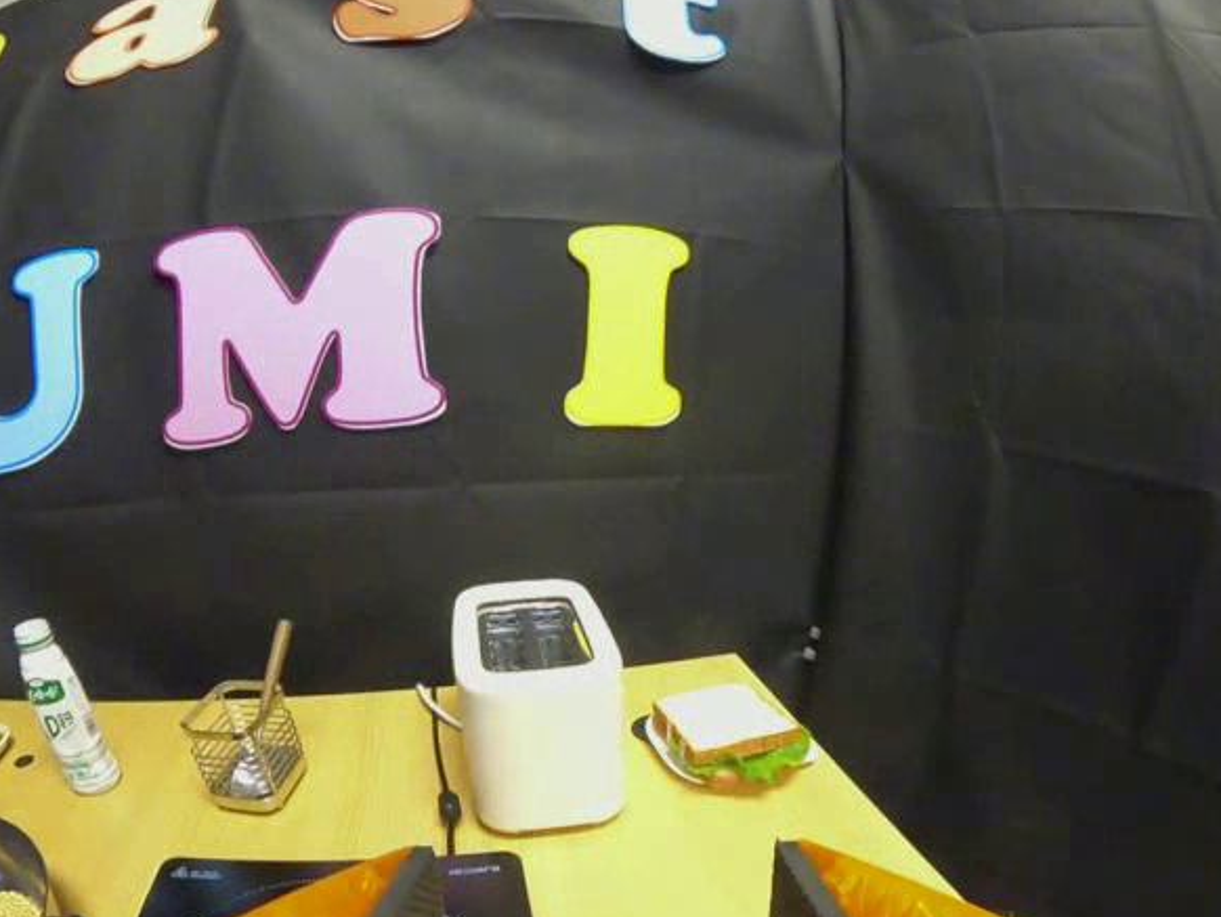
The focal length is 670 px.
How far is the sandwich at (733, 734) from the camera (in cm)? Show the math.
Actual size ≈ 12.9 cm
Edge pixels: (660, 738), (807, 731)
Apparent size = √((807 - 660)² + (738 - 731)²) = 147 px
Distance = focal length · actual size / apparent size = 670 · 12.9 / 147 = 58.8 cm
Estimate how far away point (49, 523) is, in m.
0.69
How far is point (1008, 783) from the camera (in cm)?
79.0
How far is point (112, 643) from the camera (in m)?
0.76
